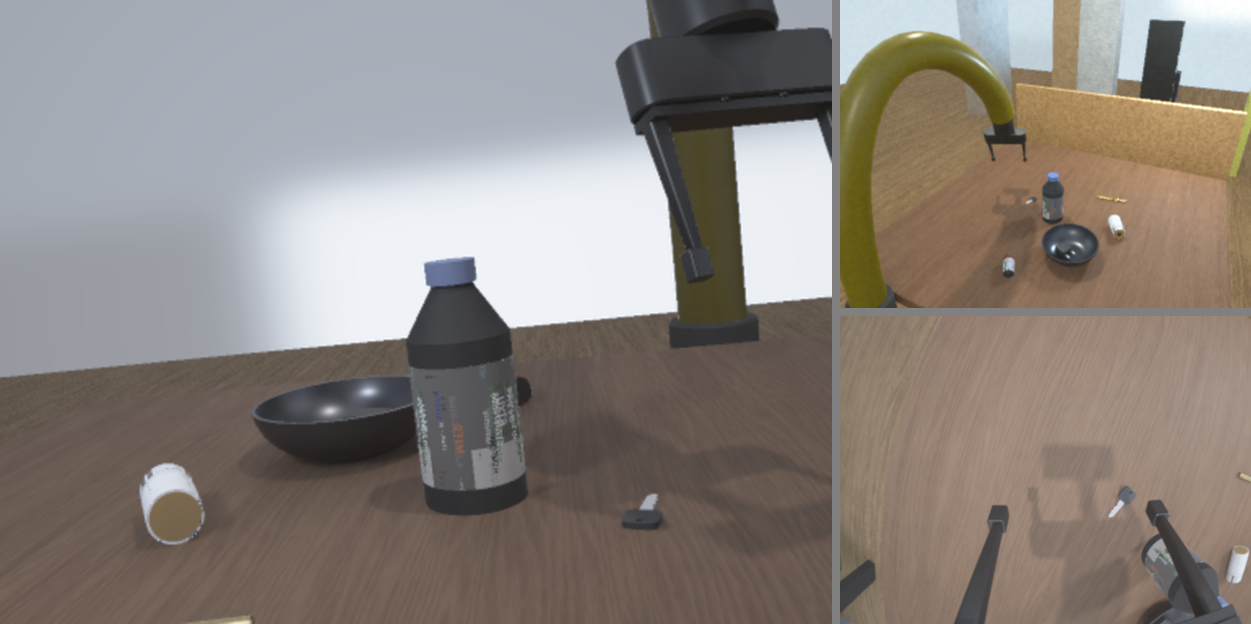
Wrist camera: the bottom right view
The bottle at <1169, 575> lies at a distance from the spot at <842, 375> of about 159.0 cm.
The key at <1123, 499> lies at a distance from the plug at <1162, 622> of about 23.9 cm.
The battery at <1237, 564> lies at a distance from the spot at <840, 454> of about 164.5 cm.
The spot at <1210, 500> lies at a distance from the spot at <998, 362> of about 34.8 cm.
